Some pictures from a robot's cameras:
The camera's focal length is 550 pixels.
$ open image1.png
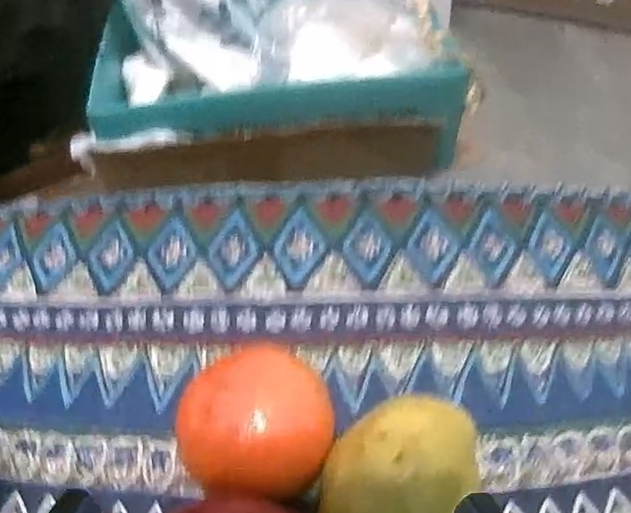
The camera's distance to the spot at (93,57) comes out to 60 cm.
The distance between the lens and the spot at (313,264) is 30 cm.
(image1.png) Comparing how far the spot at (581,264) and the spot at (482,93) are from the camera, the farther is the spot at (482,93).
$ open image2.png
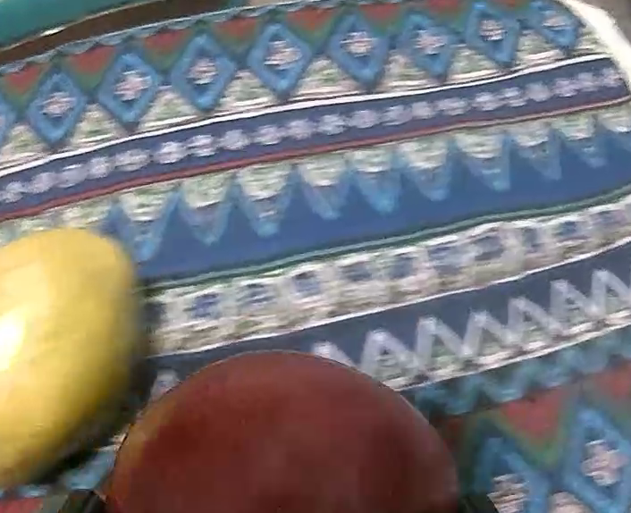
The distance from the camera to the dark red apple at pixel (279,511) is 8 cm.
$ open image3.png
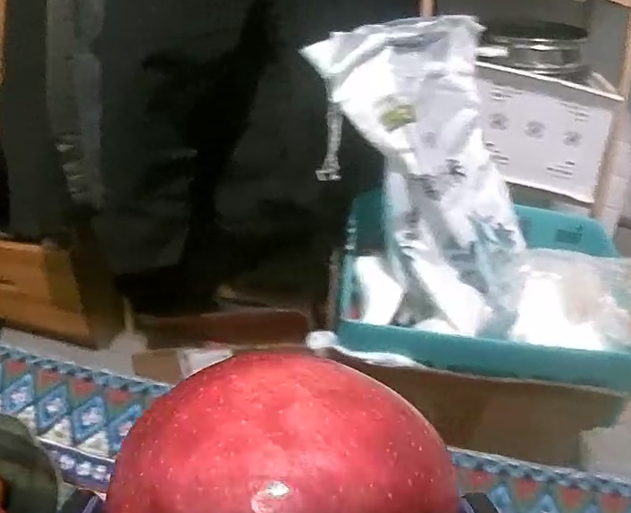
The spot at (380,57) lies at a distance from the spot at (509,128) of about 27 cm.
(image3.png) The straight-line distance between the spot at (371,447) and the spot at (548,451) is 60 cm.
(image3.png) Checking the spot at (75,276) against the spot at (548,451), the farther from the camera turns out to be the spot at (75,276).
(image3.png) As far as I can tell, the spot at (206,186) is 69 cm from the camera.
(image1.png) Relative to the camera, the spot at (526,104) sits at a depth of 114 cm.
